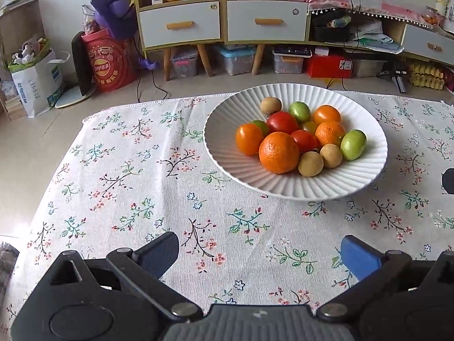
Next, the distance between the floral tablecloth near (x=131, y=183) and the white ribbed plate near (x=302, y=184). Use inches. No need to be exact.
About 8 inches.
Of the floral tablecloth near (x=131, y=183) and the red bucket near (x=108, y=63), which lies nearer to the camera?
That's the floral tablecloth.
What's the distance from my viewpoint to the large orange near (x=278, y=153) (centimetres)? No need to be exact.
Around 23 centimetres.
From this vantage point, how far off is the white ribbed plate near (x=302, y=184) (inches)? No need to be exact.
Its depth is about 9 inches.
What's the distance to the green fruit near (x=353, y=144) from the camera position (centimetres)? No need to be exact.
I'd estimate 25 centimetres.
